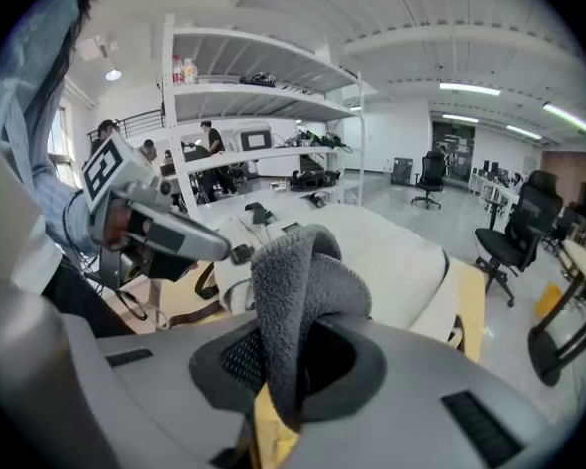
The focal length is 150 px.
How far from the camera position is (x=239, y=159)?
82.7 cm

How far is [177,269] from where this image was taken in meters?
0.150

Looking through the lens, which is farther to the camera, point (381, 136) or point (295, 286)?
point (381, 136)

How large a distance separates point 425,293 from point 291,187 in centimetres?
146.6

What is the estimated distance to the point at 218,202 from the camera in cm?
127.7

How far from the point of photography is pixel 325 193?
144.9cm

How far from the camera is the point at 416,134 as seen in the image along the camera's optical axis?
330.8 centimetres

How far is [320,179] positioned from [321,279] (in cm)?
159.7

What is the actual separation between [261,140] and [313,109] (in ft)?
2.357

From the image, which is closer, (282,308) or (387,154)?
(282,308)

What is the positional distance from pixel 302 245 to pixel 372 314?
5.57 inches

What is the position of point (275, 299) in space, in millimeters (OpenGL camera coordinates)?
(-8, -31, -67)

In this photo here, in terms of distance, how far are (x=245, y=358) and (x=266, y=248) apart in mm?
61

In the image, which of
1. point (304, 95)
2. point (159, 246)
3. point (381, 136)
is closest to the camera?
point (159, 246)

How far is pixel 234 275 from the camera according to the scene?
0.226 meters

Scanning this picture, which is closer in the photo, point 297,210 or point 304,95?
point 297,210

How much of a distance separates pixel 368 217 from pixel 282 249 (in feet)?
1.024

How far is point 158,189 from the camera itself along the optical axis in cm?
13.9

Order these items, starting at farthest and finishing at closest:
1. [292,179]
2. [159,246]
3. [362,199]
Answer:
[362,199]
[292,179]
[159,246]

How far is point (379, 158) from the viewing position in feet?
14.602

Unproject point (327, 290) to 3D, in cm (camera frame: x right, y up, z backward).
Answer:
(2.0, -3.3, -8.4)

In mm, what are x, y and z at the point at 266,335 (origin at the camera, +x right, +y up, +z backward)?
(-13, -50, -66)

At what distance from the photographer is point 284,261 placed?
2.73 inches
